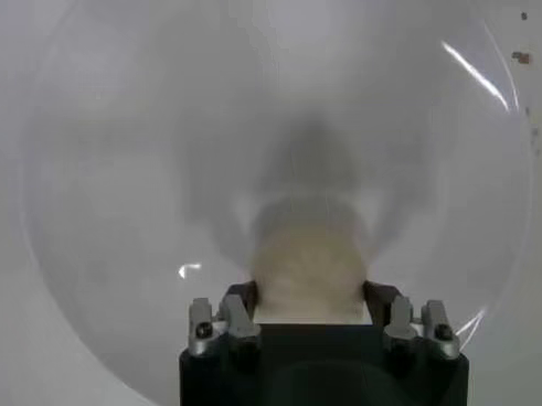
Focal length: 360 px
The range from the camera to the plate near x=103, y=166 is 23.0 centimeters.
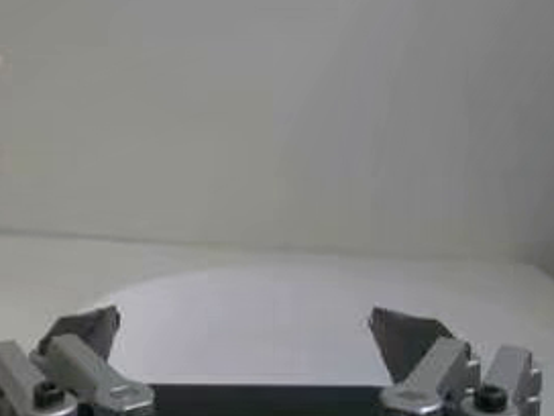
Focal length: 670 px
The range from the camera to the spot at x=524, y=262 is 75.1 centimeters.
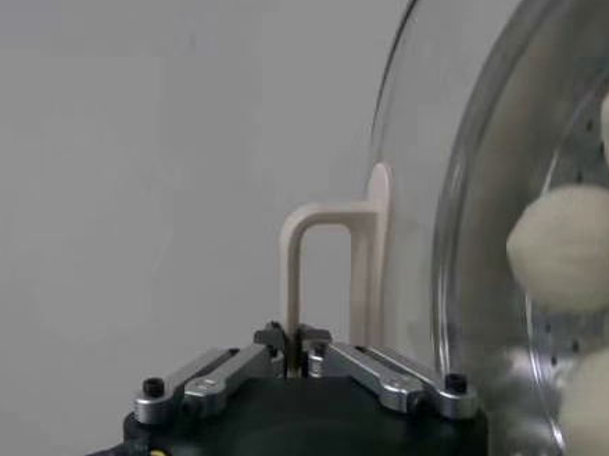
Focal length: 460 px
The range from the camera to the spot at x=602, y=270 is 26.0 centimeters.
